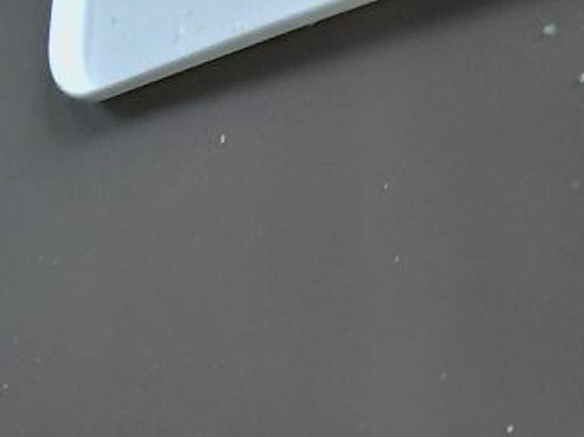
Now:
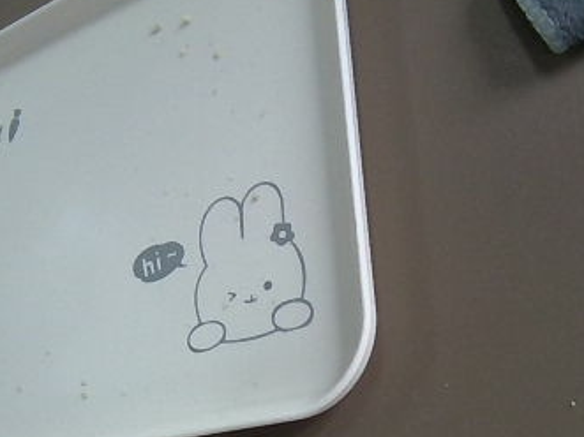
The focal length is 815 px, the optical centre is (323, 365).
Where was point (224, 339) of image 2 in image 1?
out of view
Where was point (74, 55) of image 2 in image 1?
out of view
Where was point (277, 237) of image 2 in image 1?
out of view
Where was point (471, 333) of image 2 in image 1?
out of view
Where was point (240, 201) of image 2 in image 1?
out of view
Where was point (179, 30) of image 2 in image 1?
out of view
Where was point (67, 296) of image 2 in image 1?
out of view
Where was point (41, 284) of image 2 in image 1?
out of view
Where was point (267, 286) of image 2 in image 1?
out of view
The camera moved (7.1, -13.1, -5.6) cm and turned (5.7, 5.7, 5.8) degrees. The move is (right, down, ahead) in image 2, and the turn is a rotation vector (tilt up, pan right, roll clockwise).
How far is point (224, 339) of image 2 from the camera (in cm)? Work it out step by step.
Match in image 1: out of view, so can't triangulate
Estimated depth ≈ 32.5 cm
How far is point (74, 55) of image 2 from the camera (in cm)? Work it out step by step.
Match in image 1: out of view, so can't triangulate
Estimated depth ≈ 39.8 cm
